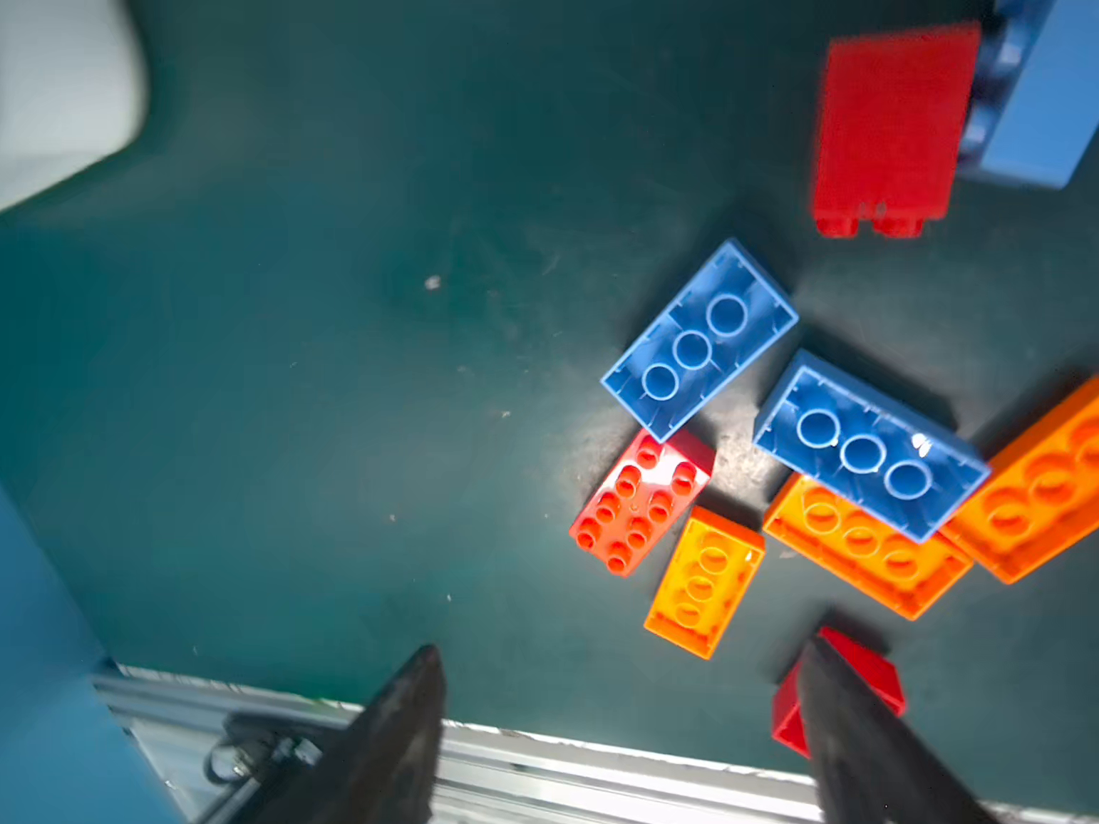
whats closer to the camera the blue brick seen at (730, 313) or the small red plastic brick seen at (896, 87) The small red plastic brick is the nearer one.
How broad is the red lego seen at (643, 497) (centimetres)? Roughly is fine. I'd say 3 cm.
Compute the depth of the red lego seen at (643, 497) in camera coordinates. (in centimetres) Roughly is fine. I'd say 19 cm.
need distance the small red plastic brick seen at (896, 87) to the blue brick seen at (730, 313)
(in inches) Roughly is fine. Roughly 3 in in a straight line.
